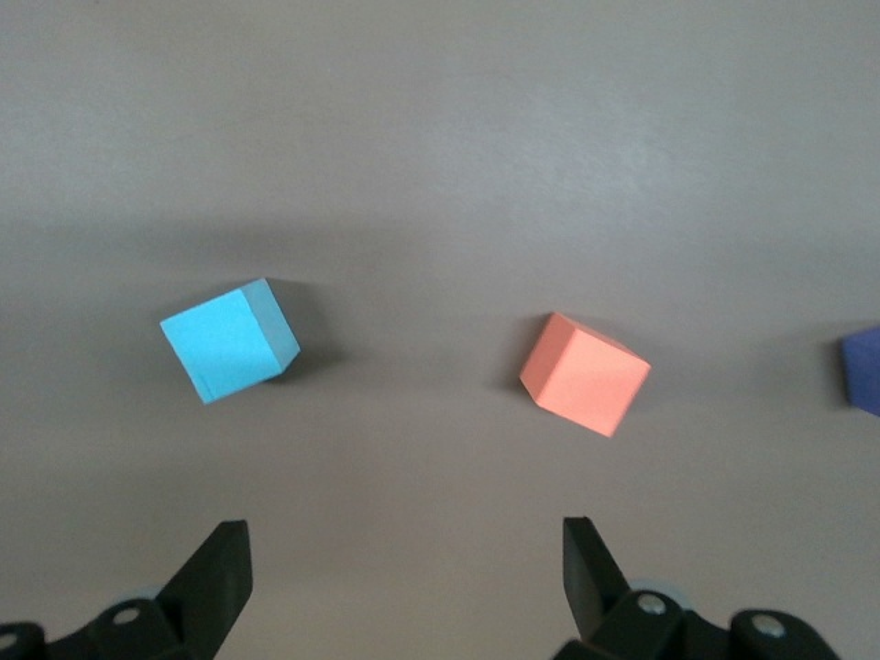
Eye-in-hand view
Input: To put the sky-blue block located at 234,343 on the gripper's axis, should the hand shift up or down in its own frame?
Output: up
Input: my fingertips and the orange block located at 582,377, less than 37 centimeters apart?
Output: yes
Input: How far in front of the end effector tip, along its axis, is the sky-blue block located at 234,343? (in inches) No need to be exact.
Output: approximately 7 inches
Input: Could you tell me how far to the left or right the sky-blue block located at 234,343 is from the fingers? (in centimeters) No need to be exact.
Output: left 12 centimeters
